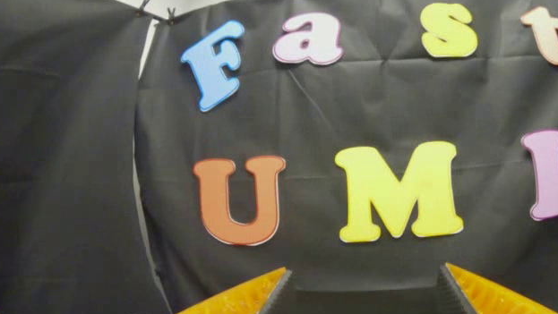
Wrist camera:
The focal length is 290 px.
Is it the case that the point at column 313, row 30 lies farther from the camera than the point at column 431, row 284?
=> Yep
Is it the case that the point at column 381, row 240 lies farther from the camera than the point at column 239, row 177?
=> Nope
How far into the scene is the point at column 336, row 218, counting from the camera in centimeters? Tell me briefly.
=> Approximately 78.0cm.
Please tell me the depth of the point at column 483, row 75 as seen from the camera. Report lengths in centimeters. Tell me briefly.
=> Around 69.0cm.
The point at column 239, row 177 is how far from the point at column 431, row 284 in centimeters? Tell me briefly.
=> About 67.2cm, straight-line.
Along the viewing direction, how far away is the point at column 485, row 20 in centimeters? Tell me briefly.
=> Approximately 69.9cm.
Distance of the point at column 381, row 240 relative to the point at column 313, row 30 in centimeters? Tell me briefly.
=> Close to 79.8cm.
